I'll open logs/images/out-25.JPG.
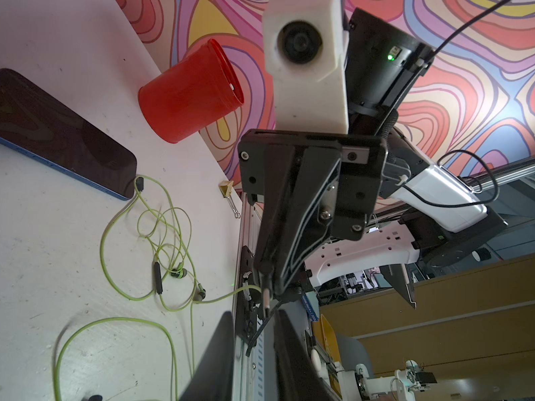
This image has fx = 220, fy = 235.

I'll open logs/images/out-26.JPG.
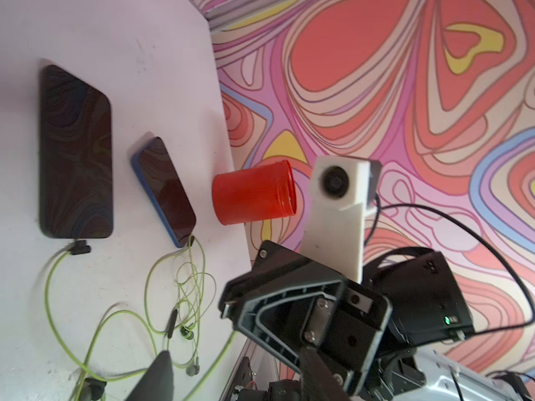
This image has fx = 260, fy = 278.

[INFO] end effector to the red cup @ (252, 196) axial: 40.3 cm
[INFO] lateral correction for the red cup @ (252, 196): Right: 3.2 cm
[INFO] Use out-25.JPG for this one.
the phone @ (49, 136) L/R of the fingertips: Left
